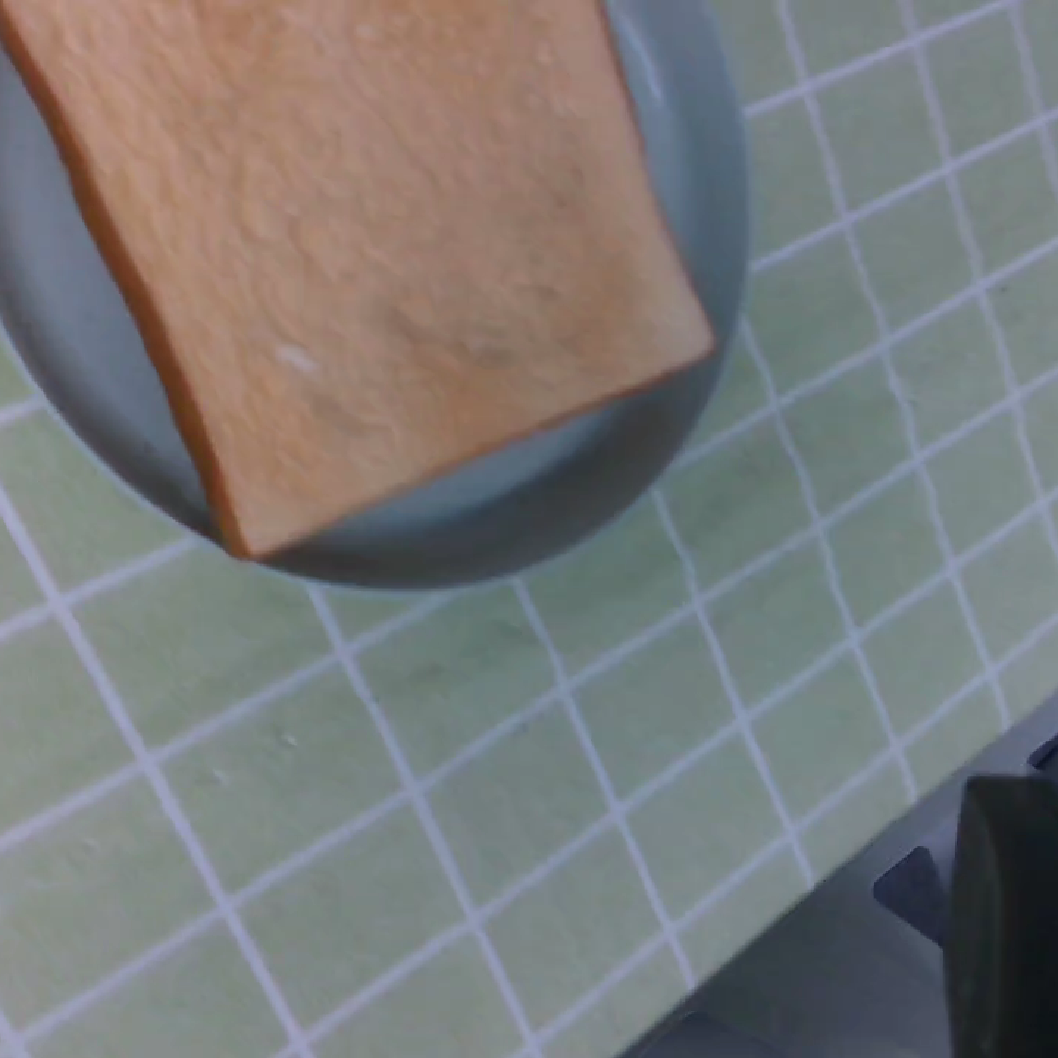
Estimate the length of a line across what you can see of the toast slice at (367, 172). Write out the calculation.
True size ≈ 11.6 cm
Endpoints: (118, 282), (618, 62)
Apparent size = √((618 - 118)² + (282 - 62)²) = 546 px
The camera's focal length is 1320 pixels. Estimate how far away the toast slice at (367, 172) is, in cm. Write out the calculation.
Distance from the camera = focal length · true size / apparent size = 1320 · 11.6 / 546 = 28.0 cm
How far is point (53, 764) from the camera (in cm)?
27.5
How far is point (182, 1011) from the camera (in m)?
0.291
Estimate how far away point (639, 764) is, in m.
0.360
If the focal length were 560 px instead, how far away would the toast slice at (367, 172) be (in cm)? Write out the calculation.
Distance from the camera = focal length · true size / apparent size = 560 · 11.6 / 546 = 11.9 cm
